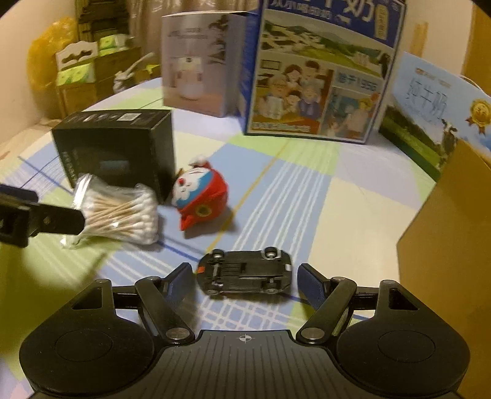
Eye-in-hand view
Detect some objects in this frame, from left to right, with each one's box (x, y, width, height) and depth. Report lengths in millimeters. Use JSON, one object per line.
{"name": "black box", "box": [52, 110, 124, 93], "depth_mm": 168}
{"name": "brown cardboard box", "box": [56, 77, 58, 41], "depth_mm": 813}
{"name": "cotton swab pack", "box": [62, 174, 96, 72], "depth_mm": 167}
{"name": "brown cardboard box", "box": [92, 47, 49, 34], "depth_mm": 781}
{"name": "brown cardboard box", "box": [134, 65, 27, 19], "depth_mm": 831}
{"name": "red figurine toy", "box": [172, 157, 56, 73], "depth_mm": 167}
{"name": "white humidifier box", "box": [176, 57, 28, 43], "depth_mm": 337}
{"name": "black toy car", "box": [197, 247, 95, 49], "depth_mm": 135}
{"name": "blue milk carton box", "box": [238, 0, 168, 143], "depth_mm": 257}

